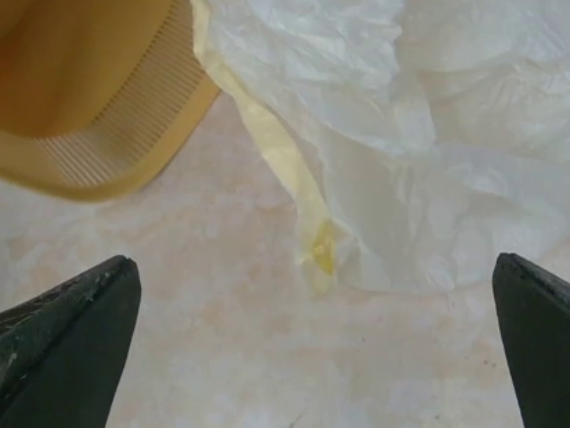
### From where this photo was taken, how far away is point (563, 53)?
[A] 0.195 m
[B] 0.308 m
[B]

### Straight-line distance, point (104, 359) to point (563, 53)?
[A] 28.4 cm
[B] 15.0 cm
[A]

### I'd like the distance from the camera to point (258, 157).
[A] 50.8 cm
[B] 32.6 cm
[A]

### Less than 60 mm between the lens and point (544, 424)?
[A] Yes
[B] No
[B]

